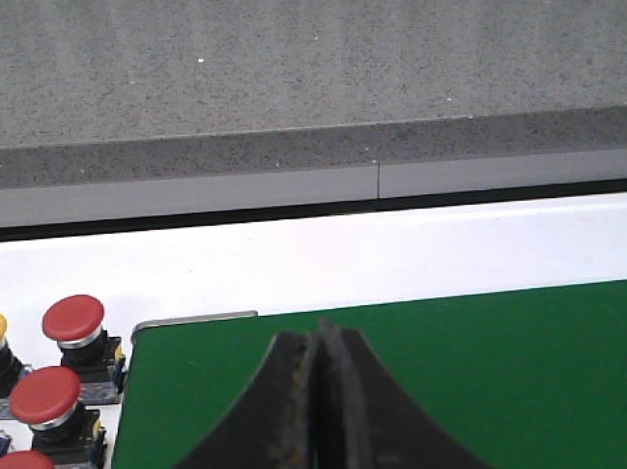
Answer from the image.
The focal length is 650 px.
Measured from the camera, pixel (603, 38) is 64.7 cm away.
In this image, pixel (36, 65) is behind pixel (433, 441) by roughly 59.3 cm.
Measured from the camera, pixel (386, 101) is 57.2 cm away.
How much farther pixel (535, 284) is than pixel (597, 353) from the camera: 14.5 cm.
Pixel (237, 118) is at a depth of 56.1 cm.
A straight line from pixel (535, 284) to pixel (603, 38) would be 29.0 cm long.
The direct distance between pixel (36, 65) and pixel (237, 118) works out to 25.6 cm.
